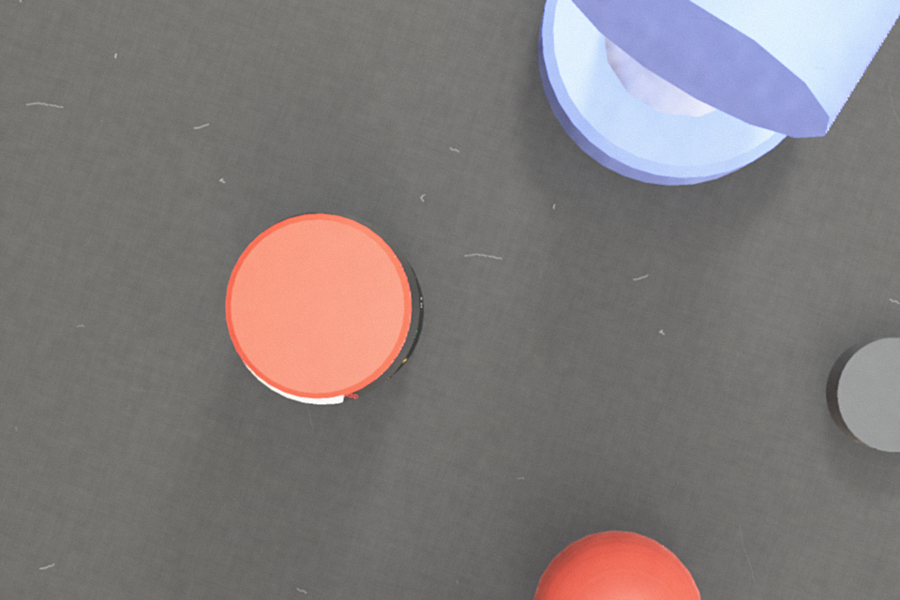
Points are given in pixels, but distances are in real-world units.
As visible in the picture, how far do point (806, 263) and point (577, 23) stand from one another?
0.445ft

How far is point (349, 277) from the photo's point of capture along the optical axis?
17.70 inches

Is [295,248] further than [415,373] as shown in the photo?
No

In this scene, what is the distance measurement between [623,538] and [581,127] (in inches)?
6.15

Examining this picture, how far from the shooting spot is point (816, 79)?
339mm

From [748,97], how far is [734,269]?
0.18 meters

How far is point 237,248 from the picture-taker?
550 millimetres

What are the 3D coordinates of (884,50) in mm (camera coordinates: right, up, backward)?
(176, 101, -551)

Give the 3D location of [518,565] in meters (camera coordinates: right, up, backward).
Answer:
(0.028, -0.107, -0.547)

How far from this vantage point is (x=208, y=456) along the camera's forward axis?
54.8 cm

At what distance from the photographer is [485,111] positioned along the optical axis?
0.55 m

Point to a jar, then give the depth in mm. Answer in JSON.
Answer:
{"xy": [323, 307], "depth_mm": 449}

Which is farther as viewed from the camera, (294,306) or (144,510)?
(144,510)

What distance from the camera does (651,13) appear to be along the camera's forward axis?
0.36 meters

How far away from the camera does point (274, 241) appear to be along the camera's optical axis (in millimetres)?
450

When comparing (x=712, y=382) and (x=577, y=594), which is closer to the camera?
(x=577, y=594)

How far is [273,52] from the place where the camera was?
55.1 cm

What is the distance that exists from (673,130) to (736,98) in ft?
0.43
